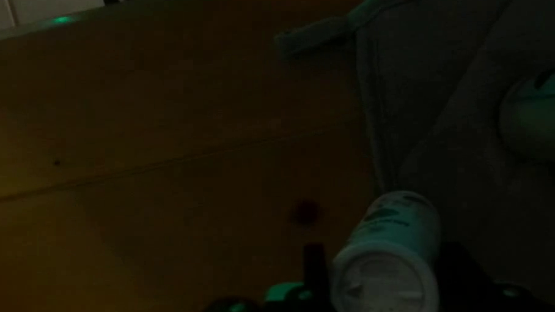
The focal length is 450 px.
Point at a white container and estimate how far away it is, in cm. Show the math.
Location: (383, 282)
Edges: (332, 268), (432, 271)
Apparent span = √((432 - 332)² + (271 - 268)²) = 100 px
Physical span ≈ 3.3 cm
Depth = focal length · physical span / apparent span = 450 · 3.3 / 100 = 14.8 cm
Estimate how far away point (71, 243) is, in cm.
25.4
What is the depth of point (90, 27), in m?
0.230
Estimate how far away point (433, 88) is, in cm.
22.8
